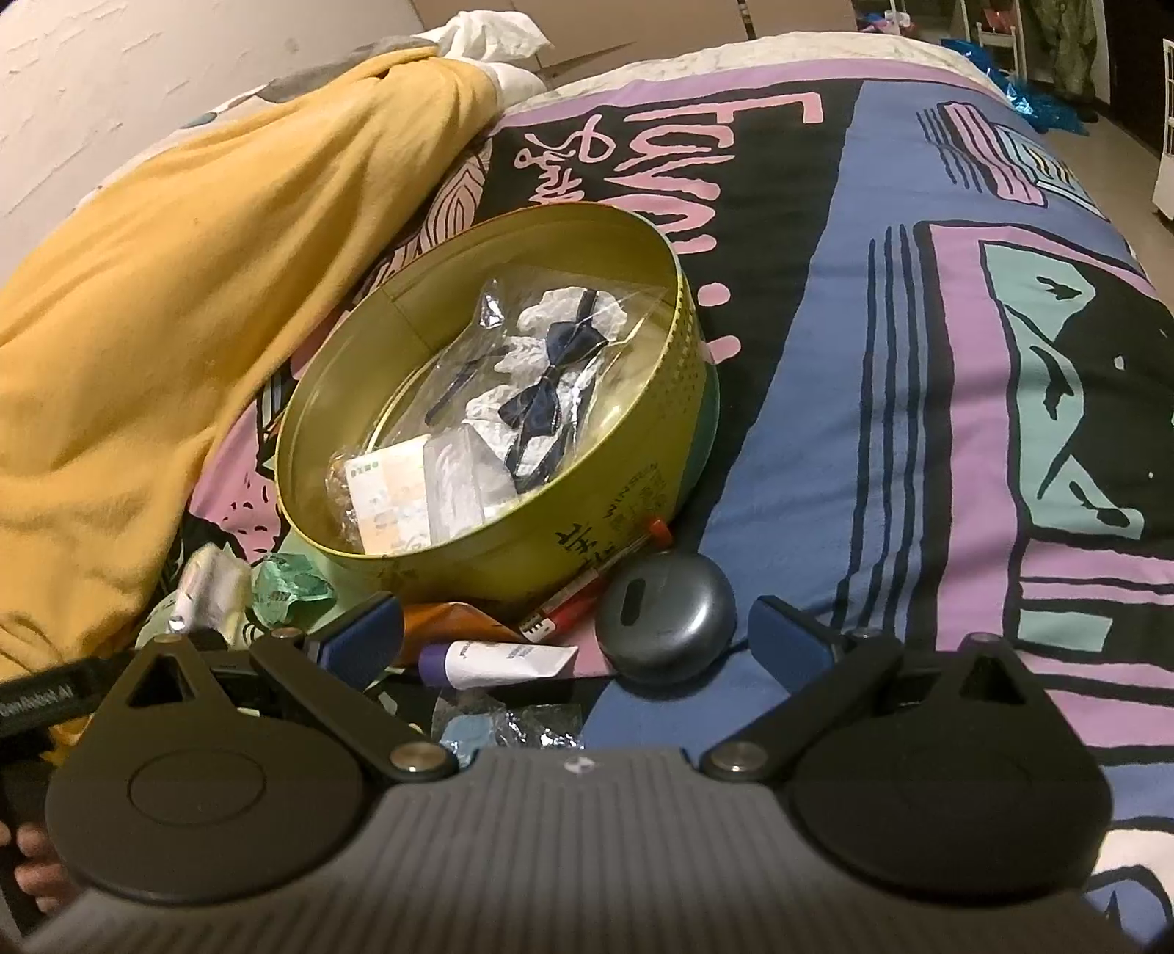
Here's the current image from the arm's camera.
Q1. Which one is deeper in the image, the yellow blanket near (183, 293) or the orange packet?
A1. The yellow blanket

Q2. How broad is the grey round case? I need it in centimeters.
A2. 6.1 centimetres

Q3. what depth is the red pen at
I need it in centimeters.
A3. 24.8 centimetres

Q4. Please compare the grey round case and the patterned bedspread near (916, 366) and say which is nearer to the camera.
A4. The grey round case

